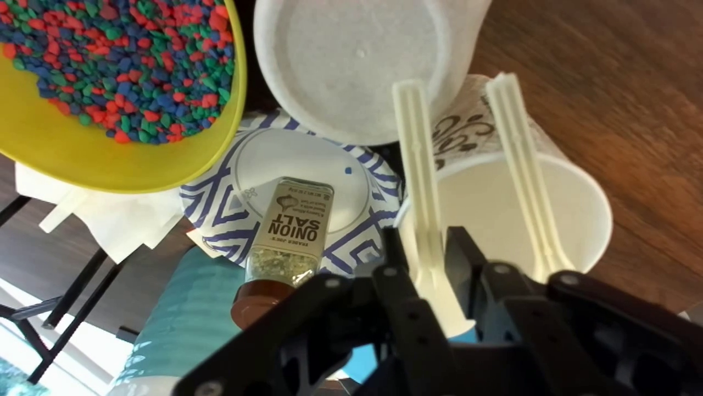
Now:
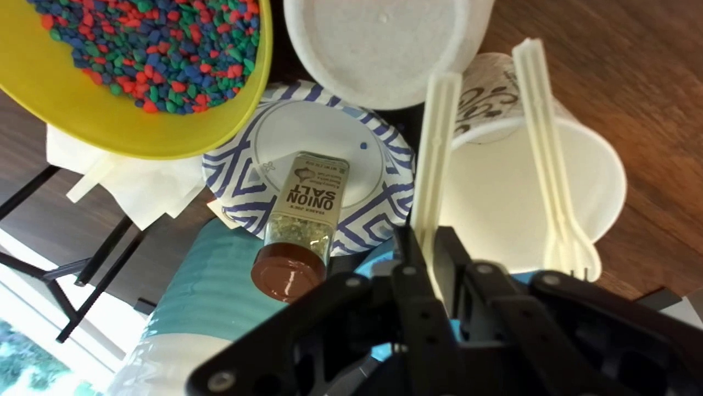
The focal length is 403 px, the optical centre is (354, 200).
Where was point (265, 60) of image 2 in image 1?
[240, 90]
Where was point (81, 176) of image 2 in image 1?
[54, 206]
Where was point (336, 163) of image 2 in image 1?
[320, 188]
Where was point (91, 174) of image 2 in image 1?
[64, 203]
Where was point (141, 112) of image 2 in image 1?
[113, 142]
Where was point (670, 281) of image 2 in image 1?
[665, 299]
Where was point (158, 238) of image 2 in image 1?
[139, 266]
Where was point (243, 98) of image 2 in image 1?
[220, 128]
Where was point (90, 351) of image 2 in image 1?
[76, 376]
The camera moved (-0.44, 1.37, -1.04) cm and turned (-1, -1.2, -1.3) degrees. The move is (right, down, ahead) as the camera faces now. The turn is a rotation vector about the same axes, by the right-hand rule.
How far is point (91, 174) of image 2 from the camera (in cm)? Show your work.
In image 1: (64, 203)
Lens distortion: small
Without the rotation = (64, 203) rotated by (1, 1.2, 1.3) degrees = (77, 190)
Shift in y = 190 - 174 = 16 px
Pixels from centre = 190 - 200 = -10 px
Depth = (focal length × move down - pixels from centre × move ahead) / shift = (403 × 1.37 - (-10) × (-1.04)) / 16 = (552.11 - 10.4) / 16 = 541.71 / 16 = 33.9 cm
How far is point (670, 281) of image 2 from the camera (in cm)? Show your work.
In image 1: (665, 299)
Lens distortion: small
Without the rotation = (665, 299) rotated by (1, 1.2, 1.3) degrees = (675, 300)
Shift in y = 300 - 281 = 19 px
Pixels from centre = 300 - 200 = 100 px
Depth = (focal length × move down - pixels from centre × move ahead) / shift = (403 × 1.37 - 100 × (-1.04)) / 19 = (552.11 - (-104)) / 19 = 656.11 / 19 = 34.5 cm
